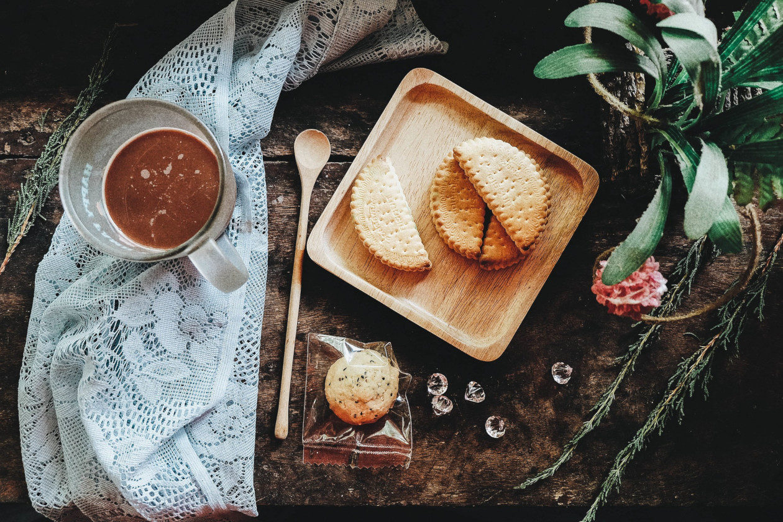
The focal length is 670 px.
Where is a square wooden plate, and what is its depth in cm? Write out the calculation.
Pixel: (450, 275)
Opposite edges: (424, 69), (476, 358)
Size in the image = √((476 − 424)² + (358 − 69)²) = 294 px
Actual size ≈ 17.7 cm
Distance = focal length × actual size ÷ size in the image = 670 × 17.7 ÷ 294 = 40.3 cm
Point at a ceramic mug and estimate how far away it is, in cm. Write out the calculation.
Pixel: (91, 189)
Opposite edges: (78, 127), (246, 279)
Size in the image = √((246 − 78)² + (279 − 127)²) = 227 px
Actual size ≈ 11.5 cm
Distance = focal length × actual size ÷ size in the image = 670 × 11.5 ÷ 227 = 33.9 cm
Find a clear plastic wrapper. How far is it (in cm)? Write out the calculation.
Pixel: (342, 434)
Opposite edges: (311, 334), (378, 467)
Size in the image = √((378 − 311)² + (467 − 334)²) = 149 px
Actual size ≈ 8.9 cm
Distance = focal length × actual size ÷ size in the image = 670 × 8.9 ÷ 149 = 40.0 cm
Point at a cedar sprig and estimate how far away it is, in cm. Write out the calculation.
Pixel: (632, 353)
Opposite edges: (524, 488), (705, 236)
Size in the image = √((705 − 524)² + (488 − 236)²) = 310 px
Actual size ≈ 18.6 cm
Distance = focal length × actual size ÷ size in the image = 670 × 18.6 ÷ 310 = 40.2 cm
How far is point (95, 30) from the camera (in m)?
0.404
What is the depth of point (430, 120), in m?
0.406
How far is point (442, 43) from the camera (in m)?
0.399
